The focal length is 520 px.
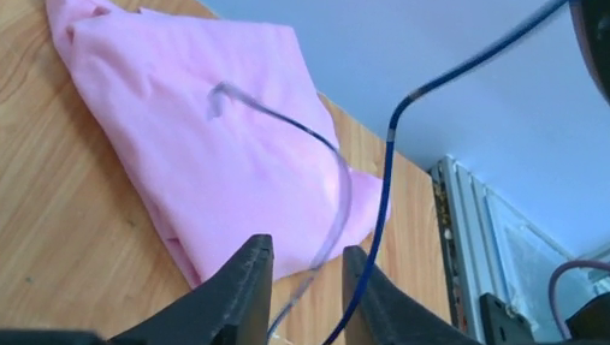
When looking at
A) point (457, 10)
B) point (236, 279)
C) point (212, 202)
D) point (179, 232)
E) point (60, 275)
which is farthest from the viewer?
point (457, 10)

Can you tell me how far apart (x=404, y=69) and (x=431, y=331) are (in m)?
0.549

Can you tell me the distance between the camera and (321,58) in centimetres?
60.4

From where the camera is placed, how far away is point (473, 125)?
2.113ft

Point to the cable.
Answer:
(445, 79)

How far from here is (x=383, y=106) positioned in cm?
63.8

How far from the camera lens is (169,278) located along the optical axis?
28.9 centimetres

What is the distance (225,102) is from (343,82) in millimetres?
270

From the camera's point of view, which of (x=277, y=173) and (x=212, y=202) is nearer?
(x=212, y=202)

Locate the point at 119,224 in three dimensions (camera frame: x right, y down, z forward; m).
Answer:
(-0.103, 0.029, 0.289)

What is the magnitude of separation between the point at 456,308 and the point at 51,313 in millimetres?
384

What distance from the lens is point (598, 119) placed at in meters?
0.618

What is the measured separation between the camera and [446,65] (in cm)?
59.6

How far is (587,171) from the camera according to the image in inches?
26.21

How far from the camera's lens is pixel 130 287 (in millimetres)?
270

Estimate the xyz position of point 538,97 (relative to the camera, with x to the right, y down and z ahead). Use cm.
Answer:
(27.5, -8.8, 61.0)

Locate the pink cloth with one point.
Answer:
(187, 109)

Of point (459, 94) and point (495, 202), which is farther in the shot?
point (495, 202)

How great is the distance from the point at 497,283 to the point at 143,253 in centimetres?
40.3
